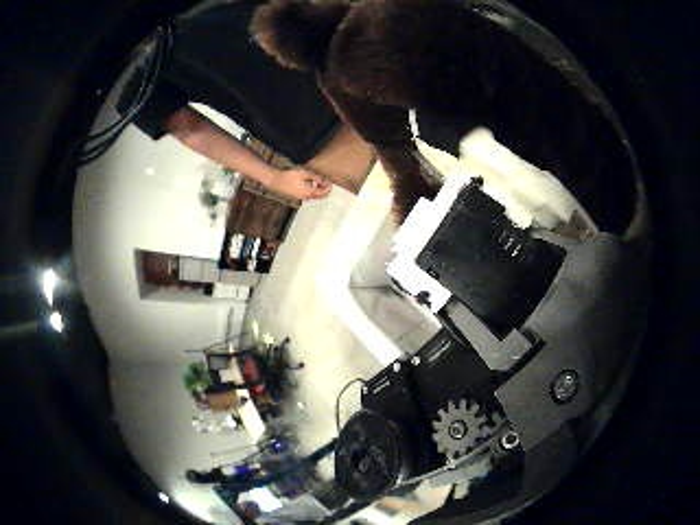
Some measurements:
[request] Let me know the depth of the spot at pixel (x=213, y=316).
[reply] 2.58 m
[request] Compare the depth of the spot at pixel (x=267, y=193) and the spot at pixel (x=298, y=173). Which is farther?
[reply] The spot at pixel (x=267, y=193)
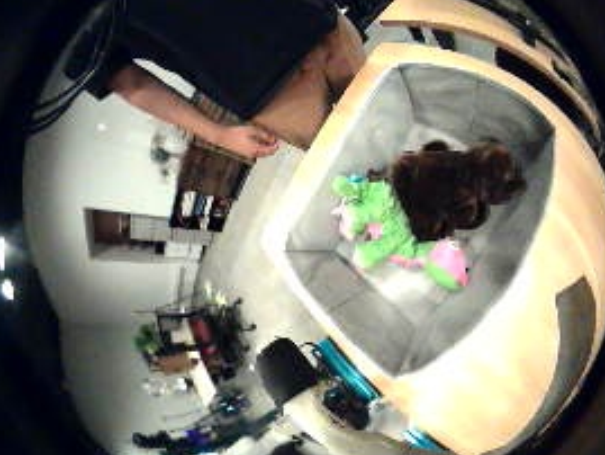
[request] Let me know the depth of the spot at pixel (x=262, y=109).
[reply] 0.35 m
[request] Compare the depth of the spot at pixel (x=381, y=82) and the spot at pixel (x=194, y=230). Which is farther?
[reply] The spot at pixel (x=194, y=230)
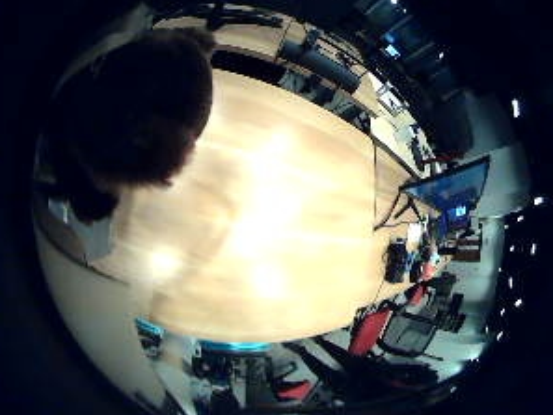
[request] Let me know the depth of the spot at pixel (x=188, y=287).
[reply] 0.26 m
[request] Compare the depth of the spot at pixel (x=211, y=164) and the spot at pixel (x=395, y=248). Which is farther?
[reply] The spot at pixel (x=395, y=248)
